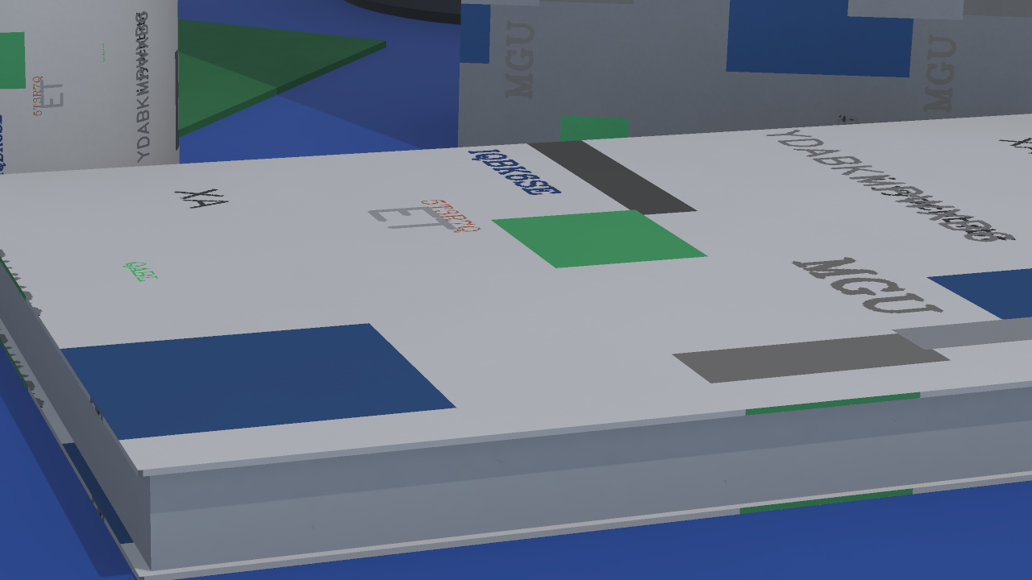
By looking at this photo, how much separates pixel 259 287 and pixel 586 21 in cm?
17.3

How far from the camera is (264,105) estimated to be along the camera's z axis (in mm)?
651

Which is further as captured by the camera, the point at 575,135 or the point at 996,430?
the point at 575,135

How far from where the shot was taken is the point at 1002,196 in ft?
1.690

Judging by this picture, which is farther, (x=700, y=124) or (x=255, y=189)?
(x=700, y=124)

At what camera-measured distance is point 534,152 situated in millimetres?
539

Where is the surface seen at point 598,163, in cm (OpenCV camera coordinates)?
(1.7, -2.6, 53.2)

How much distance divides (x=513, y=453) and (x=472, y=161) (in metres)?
0.162

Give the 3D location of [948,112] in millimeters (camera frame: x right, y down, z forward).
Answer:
(100, -41, 594)

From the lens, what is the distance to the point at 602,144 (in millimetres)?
548

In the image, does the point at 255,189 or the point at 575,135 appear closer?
the point at 255,189

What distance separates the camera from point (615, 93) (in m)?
0.595

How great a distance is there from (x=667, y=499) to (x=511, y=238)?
99 mm

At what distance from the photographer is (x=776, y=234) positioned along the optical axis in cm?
48.3

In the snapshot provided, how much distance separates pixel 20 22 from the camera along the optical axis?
1.655ft

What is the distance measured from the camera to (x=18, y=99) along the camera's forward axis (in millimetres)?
509

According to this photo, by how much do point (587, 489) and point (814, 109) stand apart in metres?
0.231

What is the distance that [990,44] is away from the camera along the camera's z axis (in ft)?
1.934

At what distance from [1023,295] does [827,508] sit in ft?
0.247

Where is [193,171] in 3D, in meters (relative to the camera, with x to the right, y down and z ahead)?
(-0.065, -0.024, 0.515)

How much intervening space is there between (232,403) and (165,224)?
0.334 ft

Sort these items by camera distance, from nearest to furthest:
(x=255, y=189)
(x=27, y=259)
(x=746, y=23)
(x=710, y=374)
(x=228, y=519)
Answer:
(x=228, y=519)
(x=710, y=374)
(x=27, y=259)
(x=255, y=189)
(x=746, y=23)

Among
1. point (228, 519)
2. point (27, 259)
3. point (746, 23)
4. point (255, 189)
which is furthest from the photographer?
point (746, 23)
